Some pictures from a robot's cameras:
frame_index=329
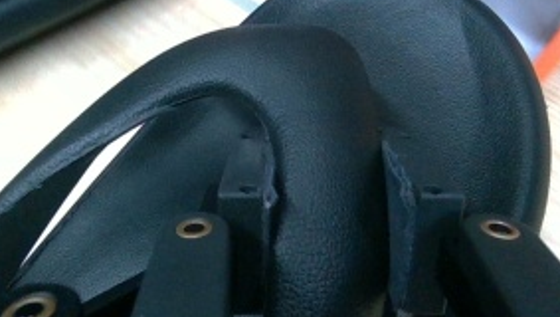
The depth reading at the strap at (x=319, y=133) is 9.1 cm.
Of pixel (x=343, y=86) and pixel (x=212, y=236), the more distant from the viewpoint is pixel (x=343, y=86).
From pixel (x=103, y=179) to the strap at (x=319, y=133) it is 7.4 cm.
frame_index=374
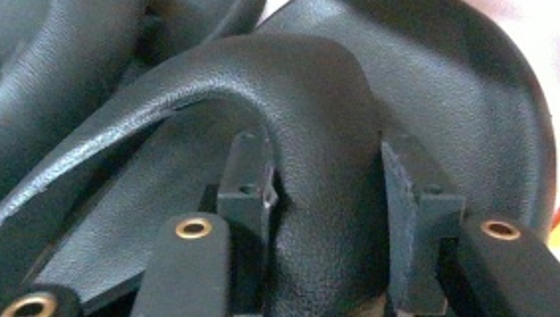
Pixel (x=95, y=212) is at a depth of 11.4 cm.
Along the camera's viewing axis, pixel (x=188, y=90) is 9.6 cm out.
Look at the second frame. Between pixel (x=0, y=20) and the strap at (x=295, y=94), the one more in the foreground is the strap at (x=295, y=94).
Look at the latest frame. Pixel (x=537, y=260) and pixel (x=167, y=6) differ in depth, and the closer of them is pixel (x=537, y=260).
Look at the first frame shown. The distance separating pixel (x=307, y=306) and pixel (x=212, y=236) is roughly 2.3 cm.
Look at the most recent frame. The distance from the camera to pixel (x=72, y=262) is 11.0 cm.
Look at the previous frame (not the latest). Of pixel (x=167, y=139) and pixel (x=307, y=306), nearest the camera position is pixel (x=307, y=306).
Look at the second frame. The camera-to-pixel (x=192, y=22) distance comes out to 16.2 cm.
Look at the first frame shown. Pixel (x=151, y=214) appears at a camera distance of 11.8 cm.
